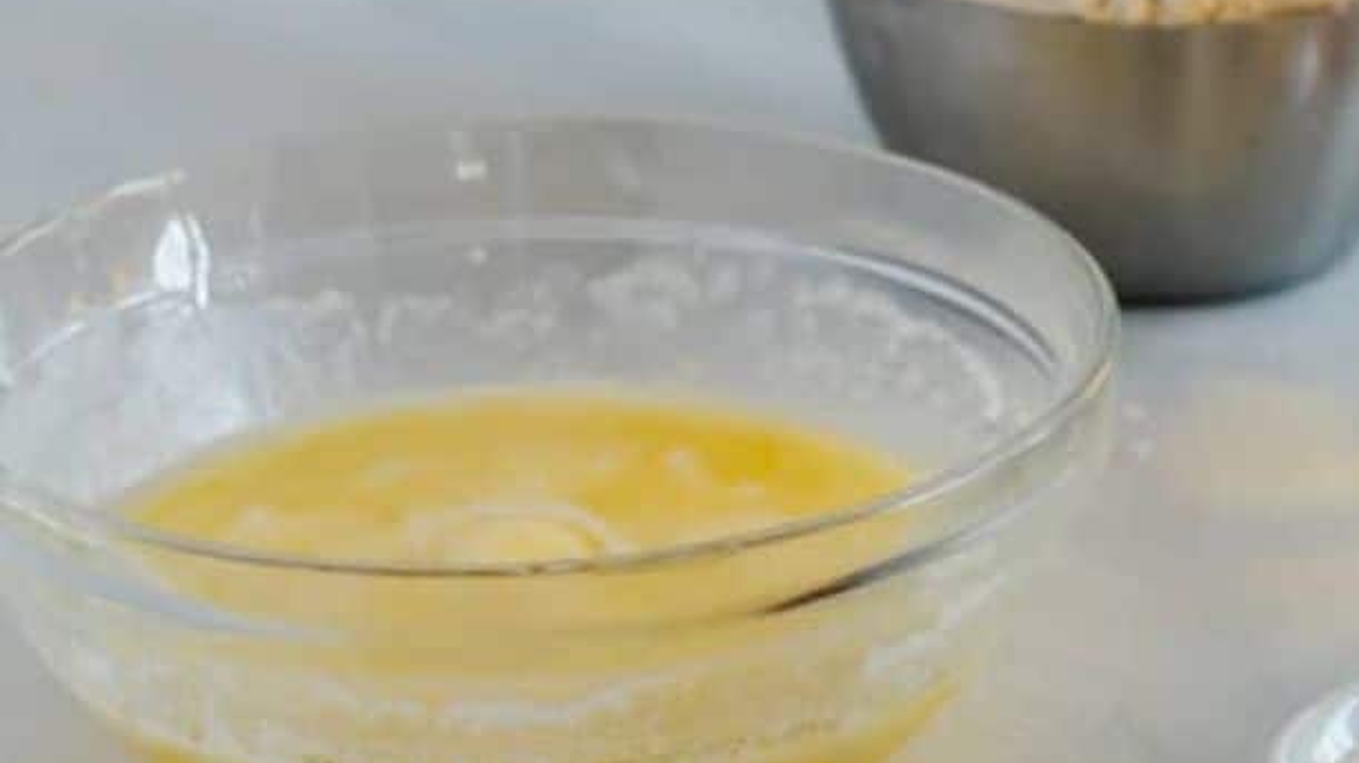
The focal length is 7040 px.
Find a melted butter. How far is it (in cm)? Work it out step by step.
Location: (510, 630)
Endpoints: (118, 710), (944, 686)
Size in the image = sqrt((944 - 118)^2 + (710 - 686)^2) = 826 px
Physical size: about 9.9 cm
Depth = focal length * physical size / size in the image = 7040 * 9.9 / 826 = 84.4 cm
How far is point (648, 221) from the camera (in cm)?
96.8
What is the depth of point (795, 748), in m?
0.846
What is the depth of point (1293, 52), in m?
1.004
